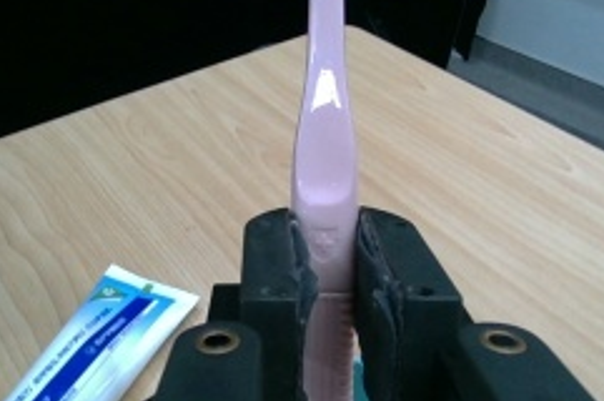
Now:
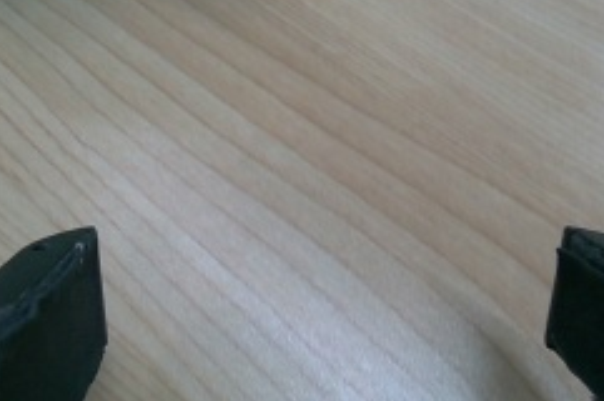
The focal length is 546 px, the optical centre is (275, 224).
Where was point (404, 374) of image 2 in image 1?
out of view
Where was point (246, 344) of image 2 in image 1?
out of view
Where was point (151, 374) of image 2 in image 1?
out of view
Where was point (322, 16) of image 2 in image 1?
out of view
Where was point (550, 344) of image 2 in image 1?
on the gripper
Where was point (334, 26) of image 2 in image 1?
out of view
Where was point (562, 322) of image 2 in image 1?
on the gripper
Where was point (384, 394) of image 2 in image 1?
out of view
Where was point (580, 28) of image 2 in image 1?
out of view
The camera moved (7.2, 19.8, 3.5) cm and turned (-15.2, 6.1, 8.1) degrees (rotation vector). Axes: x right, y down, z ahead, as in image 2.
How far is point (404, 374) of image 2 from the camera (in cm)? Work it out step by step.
In image 1: out of view, so can't triangulate
Depth by eye: about 11.0 cm
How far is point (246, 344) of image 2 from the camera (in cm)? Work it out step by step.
In image 1: out of view, so can't triangulate
Depth by eye: about 11.4 cm
